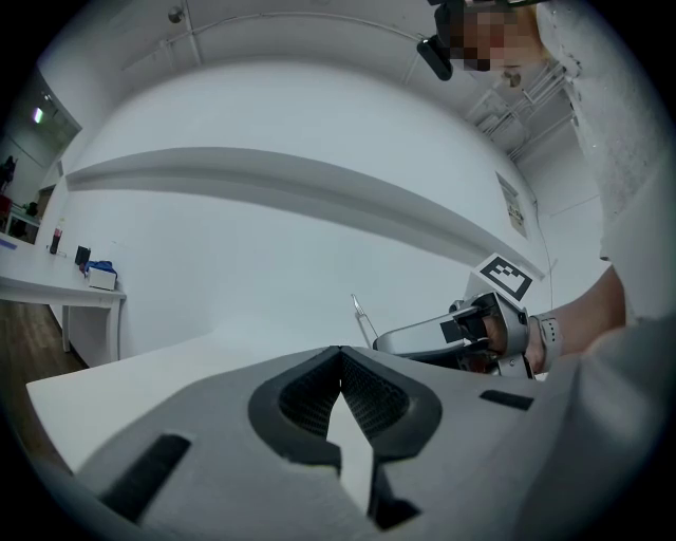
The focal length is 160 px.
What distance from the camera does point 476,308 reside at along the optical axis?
11.9cm

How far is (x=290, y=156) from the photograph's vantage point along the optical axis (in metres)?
0.523

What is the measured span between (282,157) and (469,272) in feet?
3.694

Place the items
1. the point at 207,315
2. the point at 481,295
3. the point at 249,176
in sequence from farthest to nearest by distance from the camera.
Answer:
the point at 249,176 > the point at 207,315 > the point at 481,295

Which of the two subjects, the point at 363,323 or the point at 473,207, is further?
the point at 473,207

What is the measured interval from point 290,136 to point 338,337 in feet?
2.745

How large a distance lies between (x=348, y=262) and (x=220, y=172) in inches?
30.15

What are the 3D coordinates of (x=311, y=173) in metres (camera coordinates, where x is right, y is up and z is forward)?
(-0.115, 0.399, 0.606)

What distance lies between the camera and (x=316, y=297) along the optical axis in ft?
1.968

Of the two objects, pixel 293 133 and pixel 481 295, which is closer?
pixel 481 295

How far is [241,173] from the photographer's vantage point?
626 millimetres

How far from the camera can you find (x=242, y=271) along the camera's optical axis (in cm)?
56.0

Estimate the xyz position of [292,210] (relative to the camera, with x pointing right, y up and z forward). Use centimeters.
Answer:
(-19.9, 24.9, 64.7)

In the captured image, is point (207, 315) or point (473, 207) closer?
point (207, 315)

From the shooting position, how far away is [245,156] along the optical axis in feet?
1.738

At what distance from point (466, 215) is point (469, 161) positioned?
0.580 m

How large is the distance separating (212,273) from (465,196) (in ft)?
4.116

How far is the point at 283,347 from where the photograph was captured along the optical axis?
538 mm

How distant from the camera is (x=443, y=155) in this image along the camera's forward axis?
28.18 inches

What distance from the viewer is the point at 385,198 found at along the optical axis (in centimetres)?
67.1

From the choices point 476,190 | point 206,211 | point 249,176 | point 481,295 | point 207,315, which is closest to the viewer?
point 481,295

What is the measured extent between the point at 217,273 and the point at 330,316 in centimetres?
47.7

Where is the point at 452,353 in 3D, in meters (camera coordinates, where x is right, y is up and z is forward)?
(0.102, -0.076, 0.115)
